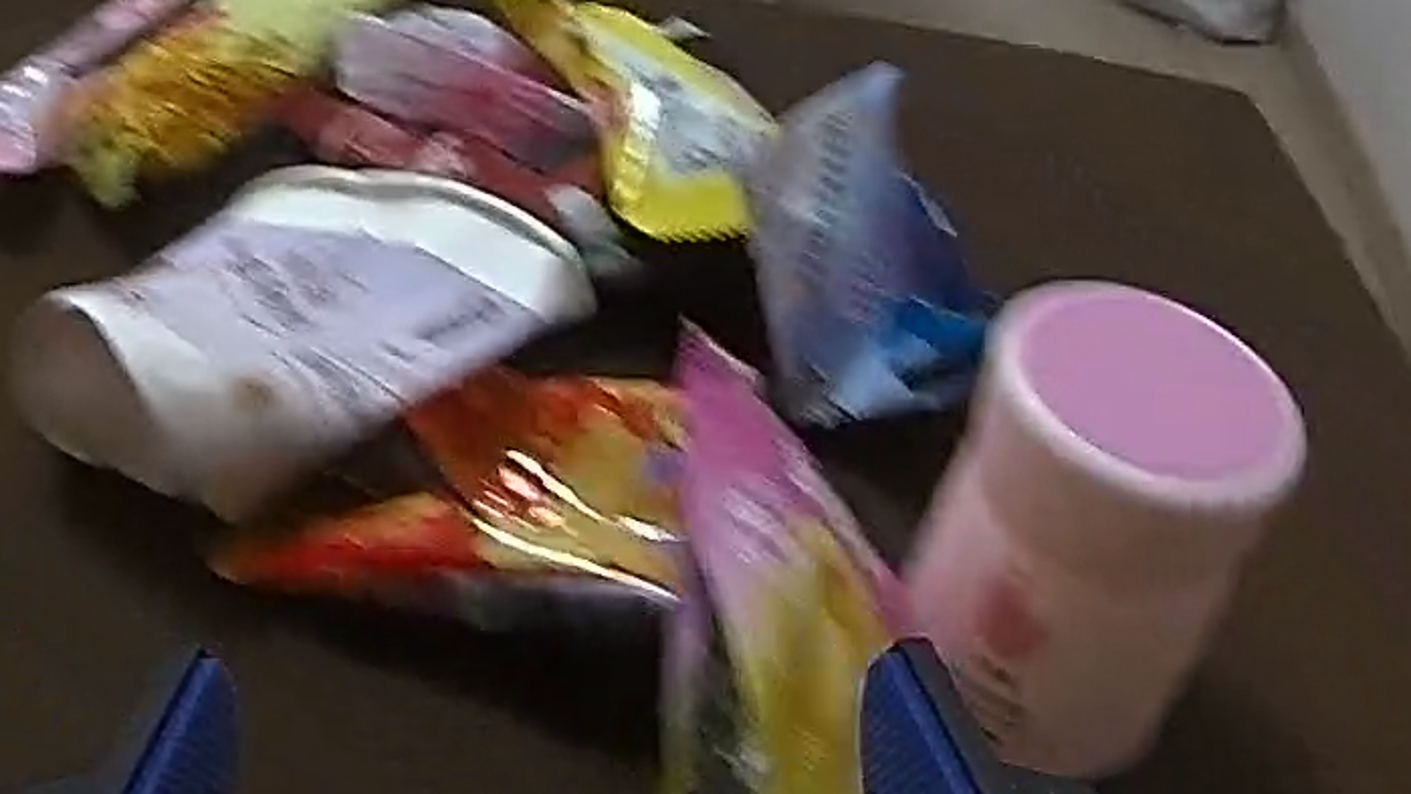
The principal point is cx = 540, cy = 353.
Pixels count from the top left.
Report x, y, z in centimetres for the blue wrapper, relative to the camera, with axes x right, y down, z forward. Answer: (6.6, -1.0, 24.6)
